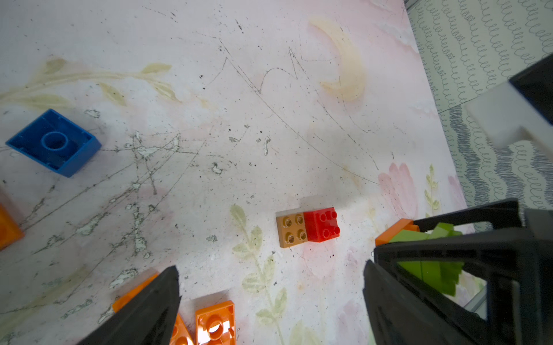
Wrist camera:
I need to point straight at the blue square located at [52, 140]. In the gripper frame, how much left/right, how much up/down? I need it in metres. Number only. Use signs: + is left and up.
0.154, 0.043

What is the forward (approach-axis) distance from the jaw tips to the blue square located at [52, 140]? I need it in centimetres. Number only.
6.7

